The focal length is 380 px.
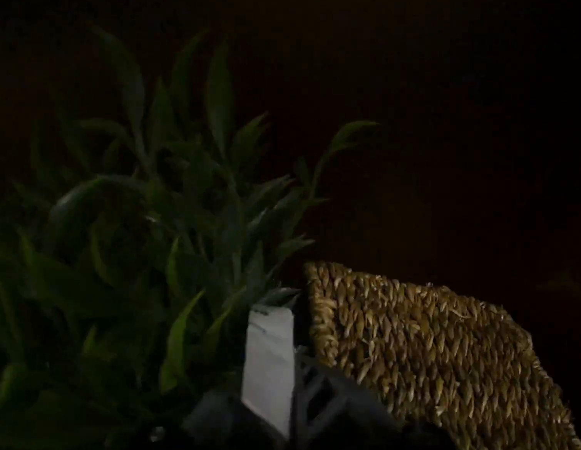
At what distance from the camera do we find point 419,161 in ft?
0.909

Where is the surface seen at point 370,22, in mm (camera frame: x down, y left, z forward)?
(-124, -48, 225)

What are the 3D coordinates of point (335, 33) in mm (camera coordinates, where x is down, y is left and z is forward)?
(-117, -27, 227)

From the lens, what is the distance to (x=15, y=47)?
0.208 m

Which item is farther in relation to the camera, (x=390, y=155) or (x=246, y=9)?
(x=390, y=155)

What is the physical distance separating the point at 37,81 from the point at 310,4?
0.176 metres

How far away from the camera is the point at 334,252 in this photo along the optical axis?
316 millimetres

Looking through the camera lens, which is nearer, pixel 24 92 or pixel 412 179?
pixel 24 92

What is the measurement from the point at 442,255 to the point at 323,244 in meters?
0.109

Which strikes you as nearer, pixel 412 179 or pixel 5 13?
pixel 5 13

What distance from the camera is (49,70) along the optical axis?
219mm

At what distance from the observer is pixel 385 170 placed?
0.279 m

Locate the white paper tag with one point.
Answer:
[267, 358]

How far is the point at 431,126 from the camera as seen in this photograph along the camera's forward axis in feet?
0.863

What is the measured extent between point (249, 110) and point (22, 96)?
0.490ft

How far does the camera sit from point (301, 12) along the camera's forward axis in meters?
0.219

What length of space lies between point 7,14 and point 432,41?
26.1 centimetres

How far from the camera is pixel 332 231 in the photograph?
0.304 m
